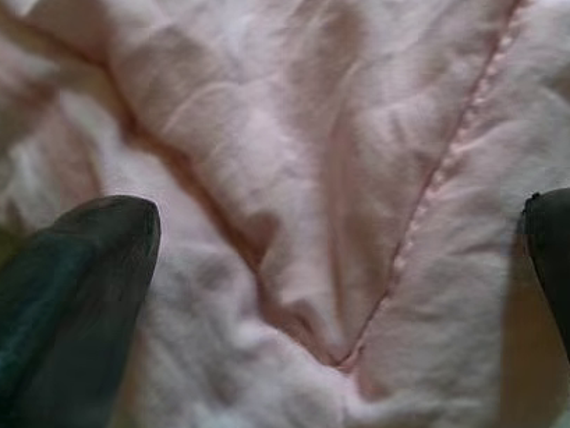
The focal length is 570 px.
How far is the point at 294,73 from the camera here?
11.3cm

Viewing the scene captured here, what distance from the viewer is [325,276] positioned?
0.347 ft

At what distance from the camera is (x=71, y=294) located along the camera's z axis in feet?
0.225

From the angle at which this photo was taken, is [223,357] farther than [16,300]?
Yes

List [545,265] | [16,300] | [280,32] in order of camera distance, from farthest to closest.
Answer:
1. [280,32]
2. [545,265]
3. [16,300]

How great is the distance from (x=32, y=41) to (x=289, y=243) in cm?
6.4

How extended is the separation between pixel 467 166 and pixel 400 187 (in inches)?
0.51

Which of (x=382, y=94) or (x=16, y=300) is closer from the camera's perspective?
(x=16, y=300)

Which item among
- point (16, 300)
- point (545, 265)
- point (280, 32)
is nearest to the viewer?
point (16, 300)

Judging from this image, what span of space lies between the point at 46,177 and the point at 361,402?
0.074 meters

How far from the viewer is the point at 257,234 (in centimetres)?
10.9

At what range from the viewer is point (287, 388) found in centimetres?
10.1

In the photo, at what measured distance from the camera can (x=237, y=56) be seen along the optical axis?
11.3cm

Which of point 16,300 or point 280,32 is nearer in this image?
point 16,300

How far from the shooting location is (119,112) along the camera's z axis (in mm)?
114

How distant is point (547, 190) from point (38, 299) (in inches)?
3.42

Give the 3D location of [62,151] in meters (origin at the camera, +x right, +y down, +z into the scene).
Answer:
(-0.044, -0.013, 0.112)

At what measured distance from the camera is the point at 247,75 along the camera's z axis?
112 millimetres

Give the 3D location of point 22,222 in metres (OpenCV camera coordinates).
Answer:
(-0.051, 0.001, 0.113)

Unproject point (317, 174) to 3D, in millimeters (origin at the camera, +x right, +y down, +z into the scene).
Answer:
(6, -8, 108)

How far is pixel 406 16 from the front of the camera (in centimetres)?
10.8

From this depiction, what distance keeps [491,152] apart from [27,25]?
3.66 inches

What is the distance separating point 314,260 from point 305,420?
0.093 feet
